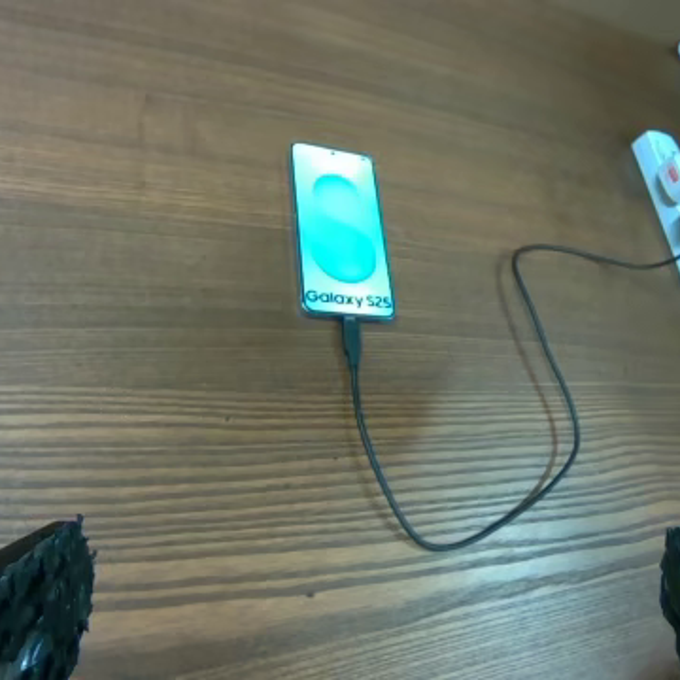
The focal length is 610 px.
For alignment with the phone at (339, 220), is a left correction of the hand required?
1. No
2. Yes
2. Yes
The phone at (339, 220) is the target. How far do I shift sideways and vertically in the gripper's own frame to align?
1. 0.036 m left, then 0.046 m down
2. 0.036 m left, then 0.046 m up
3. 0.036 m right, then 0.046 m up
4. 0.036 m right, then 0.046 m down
1. 0.036 m left, then 0.046 m down
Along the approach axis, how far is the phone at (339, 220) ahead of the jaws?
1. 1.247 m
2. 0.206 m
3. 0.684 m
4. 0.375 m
4. 0.375 m
